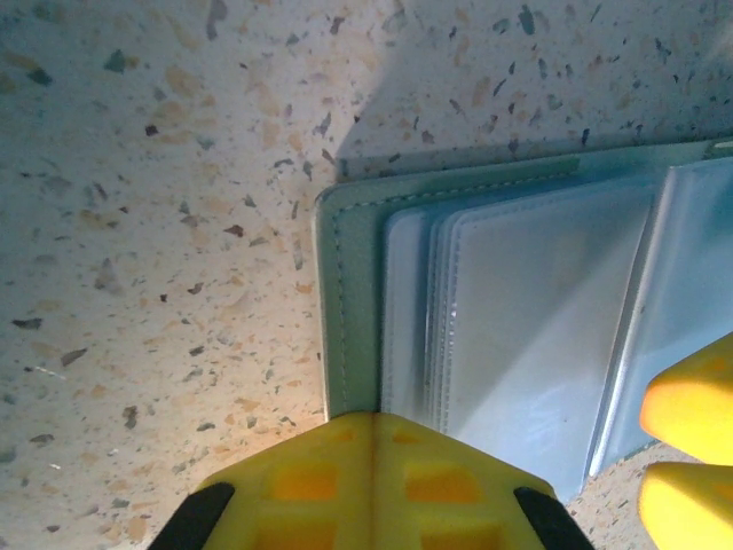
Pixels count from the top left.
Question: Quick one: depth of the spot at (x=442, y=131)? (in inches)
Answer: 3

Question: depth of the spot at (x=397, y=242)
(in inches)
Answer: 3

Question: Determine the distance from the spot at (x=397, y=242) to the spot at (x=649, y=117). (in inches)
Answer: 3

